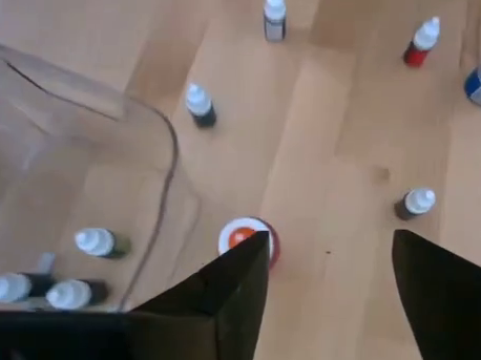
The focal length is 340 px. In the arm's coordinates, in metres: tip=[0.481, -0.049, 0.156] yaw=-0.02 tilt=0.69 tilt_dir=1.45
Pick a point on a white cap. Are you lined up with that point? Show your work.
White cap: pixel (426, 37)
Spot straight below the gripper: (288, 283)
Gap right in the image: about 0.120 m
Gap up in the image: about 0.207 m
Image right, in the arm's axes = (cos(yaw), sin(yaw)) = (cos(-0.02), sin(-0.02)) = (1.000, -0.020)
Image up, in the arm's axes = (-sin(yaw), cos(yaw)) = (0.020, 1.000)
Move = gap right * image right + gap up * image up = 0.120 * (1.000, -0.020) + 0.207 * (0.020, 1.000) = (0.124, 0.205) m
Target = tip + move = (0.481, -0.049) + (0.124, 0.205) = (0.605, 0.156) m
Distance to move = sqrt(0.124^2 + 0.205^2) = 0.240 m
Lined up (within 0.02 m)? 0.240 >= 0.02, so no
